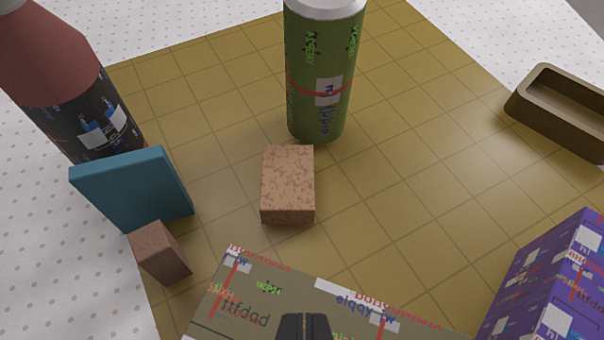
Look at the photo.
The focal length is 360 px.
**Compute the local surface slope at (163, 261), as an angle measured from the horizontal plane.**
about 90 degrees

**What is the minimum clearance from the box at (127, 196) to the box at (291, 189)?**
about 5.3 centimeters

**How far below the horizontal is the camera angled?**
about 58 degrees

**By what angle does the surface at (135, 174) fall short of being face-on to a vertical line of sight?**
about 90 degrees

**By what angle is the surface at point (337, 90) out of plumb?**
about 0 degrees

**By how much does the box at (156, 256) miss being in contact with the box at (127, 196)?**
about 2.6 centimeters

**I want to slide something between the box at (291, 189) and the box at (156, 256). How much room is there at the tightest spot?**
about 6.0 centimeters

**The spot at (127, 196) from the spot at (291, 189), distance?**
about 11.1 centimeters

